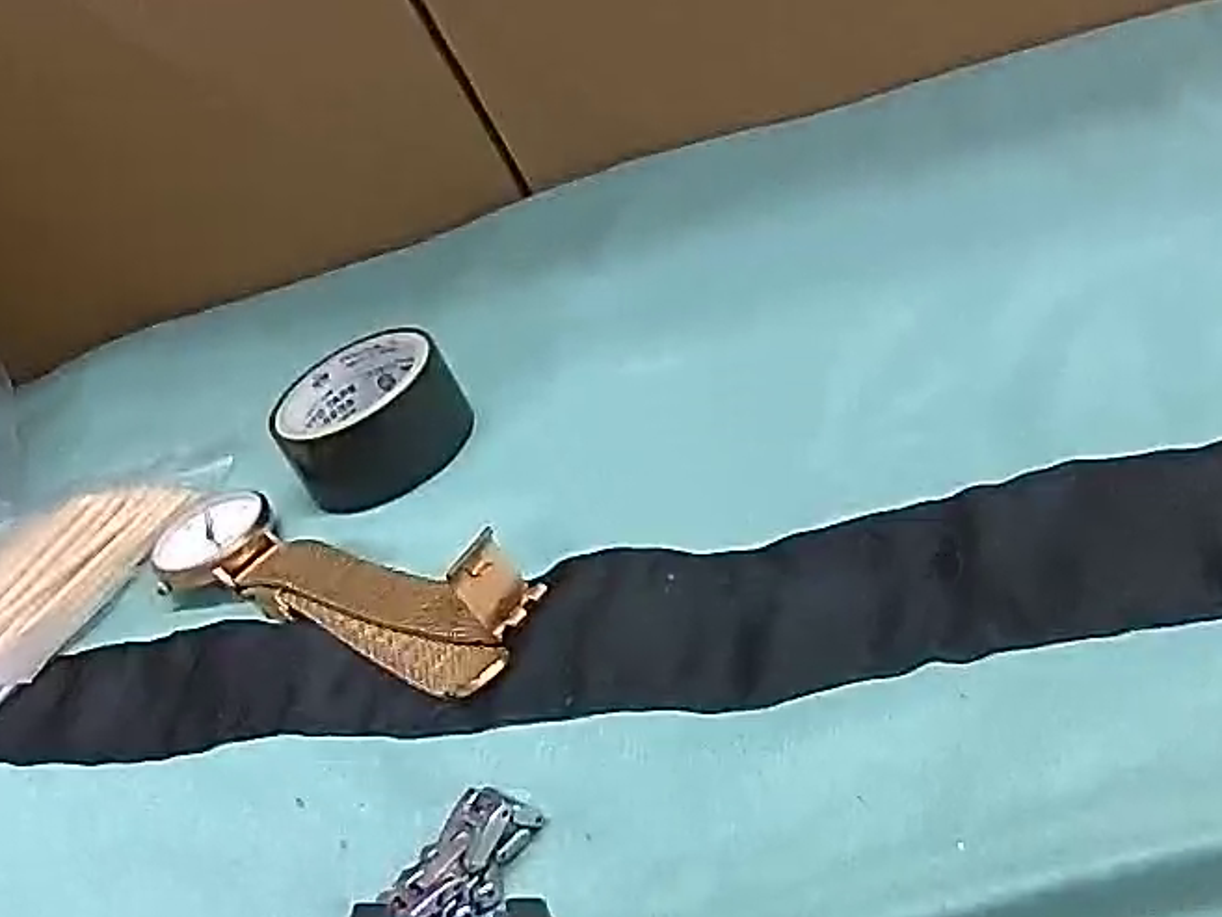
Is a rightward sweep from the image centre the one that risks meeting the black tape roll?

No.

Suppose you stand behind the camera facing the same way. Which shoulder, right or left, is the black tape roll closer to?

Left.

